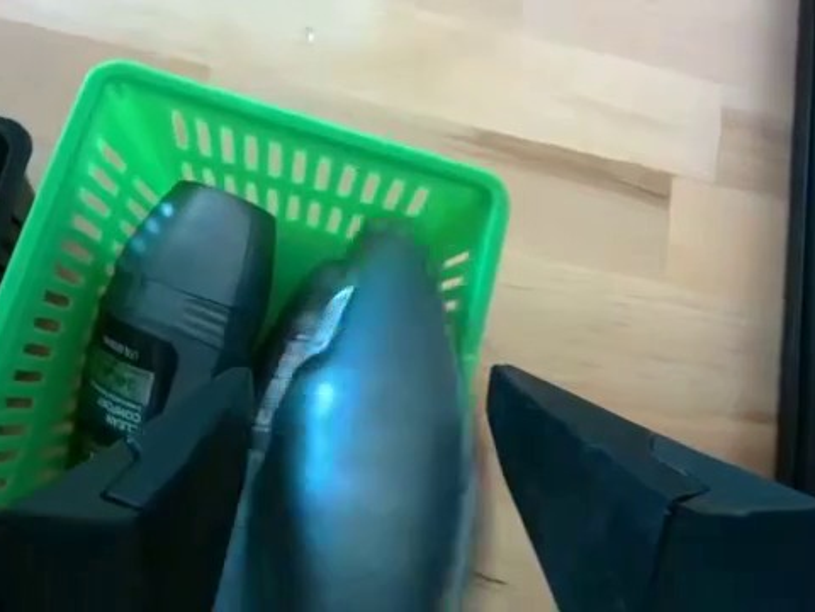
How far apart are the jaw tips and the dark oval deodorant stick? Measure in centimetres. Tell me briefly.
6.4cm from the fingertips.
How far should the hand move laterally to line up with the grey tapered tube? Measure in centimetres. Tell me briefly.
About 0.5cm left.
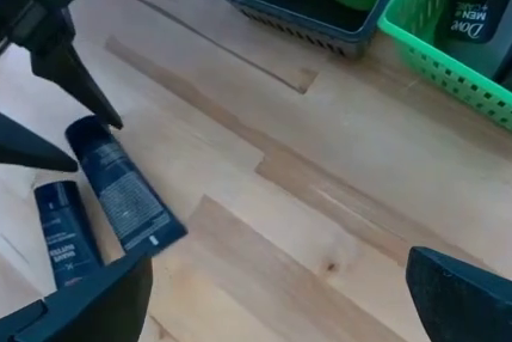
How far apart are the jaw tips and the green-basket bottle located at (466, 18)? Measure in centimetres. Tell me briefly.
15.5cm from the fingertips.
